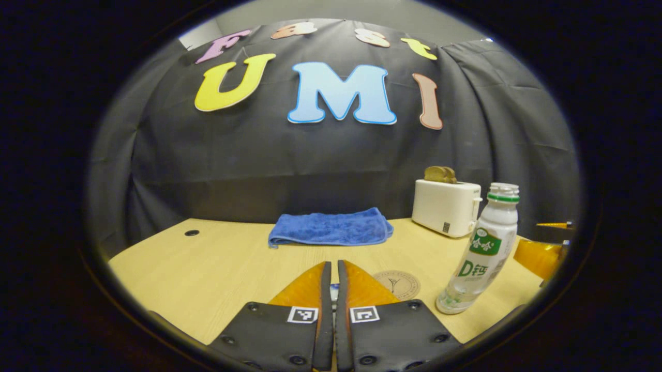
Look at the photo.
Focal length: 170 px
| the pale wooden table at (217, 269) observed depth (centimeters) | 26 |
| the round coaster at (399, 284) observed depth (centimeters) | 23 |
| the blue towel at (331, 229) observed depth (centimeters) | 48 |
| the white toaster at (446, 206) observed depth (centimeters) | 39 |
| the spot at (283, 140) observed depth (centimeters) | 52 |
